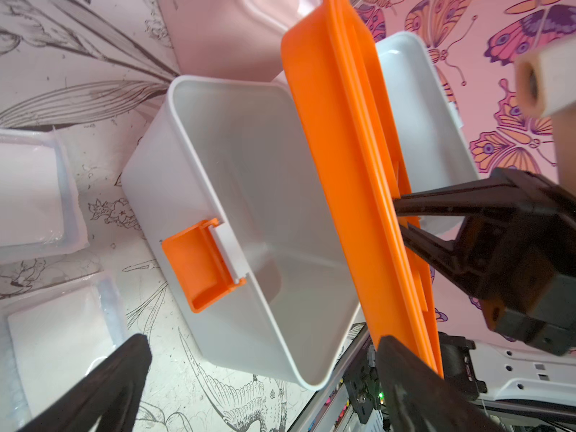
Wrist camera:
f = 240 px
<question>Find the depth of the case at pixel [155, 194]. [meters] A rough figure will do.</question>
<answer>Roughly 0.18m.</answer>
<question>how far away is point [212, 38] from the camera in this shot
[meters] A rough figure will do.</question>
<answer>Roughly 0.27m.</answer>
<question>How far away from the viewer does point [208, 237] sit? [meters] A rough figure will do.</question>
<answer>Roughly 0.14m.</answer>
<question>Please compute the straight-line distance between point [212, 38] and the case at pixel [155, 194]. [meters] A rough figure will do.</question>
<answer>Roughly 0.20m.</answer>
